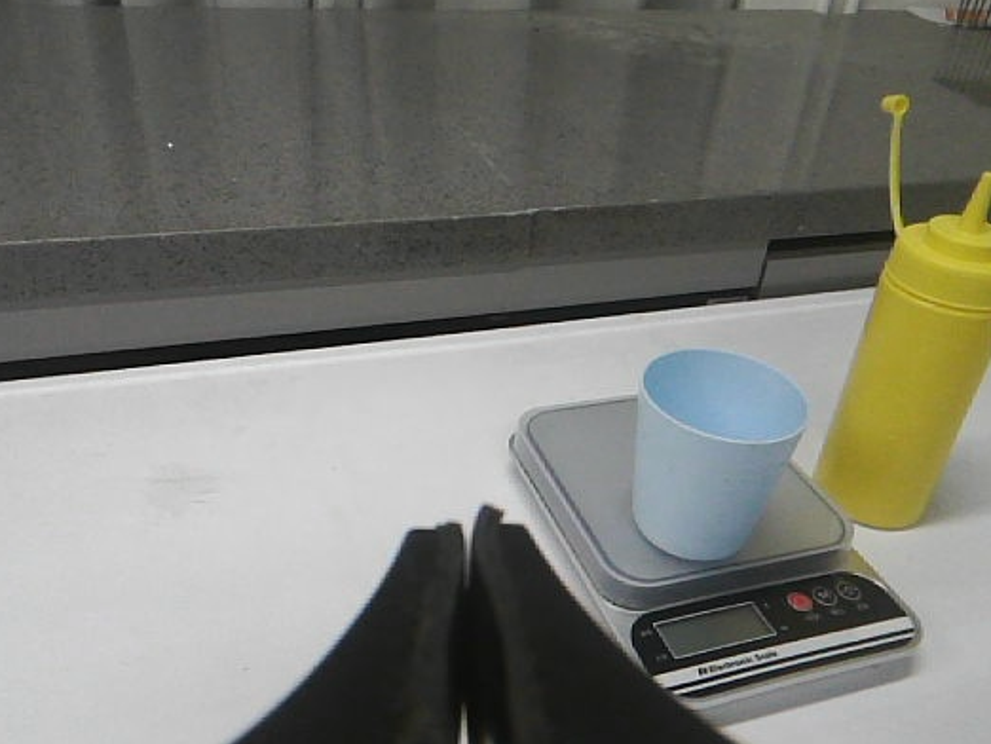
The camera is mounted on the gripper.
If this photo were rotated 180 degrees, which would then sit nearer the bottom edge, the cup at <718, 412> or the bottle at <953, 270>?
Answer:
the bottle
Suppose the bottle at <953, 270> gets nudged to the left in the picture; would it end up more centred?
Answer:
yes
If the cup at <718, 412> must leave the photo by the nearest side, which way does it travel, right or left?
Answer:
right
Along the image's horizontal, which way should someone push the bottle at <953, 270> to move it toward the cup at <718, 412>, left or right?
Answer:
left
